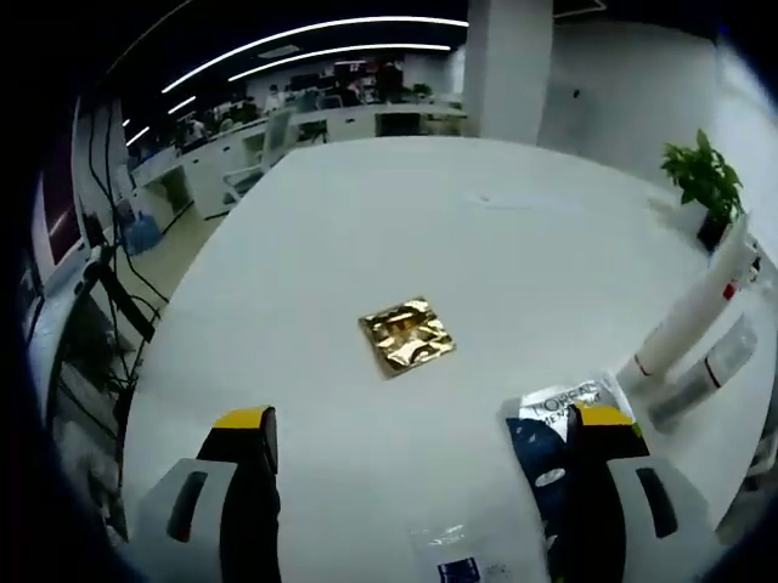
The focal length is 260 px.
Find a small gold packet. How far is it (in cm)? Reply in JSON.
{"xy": [406, 333], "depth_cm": 21.3}
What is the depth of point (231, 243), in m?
0.316
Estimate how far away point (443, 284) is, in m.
0.254
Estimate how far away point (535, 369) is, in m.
0.186
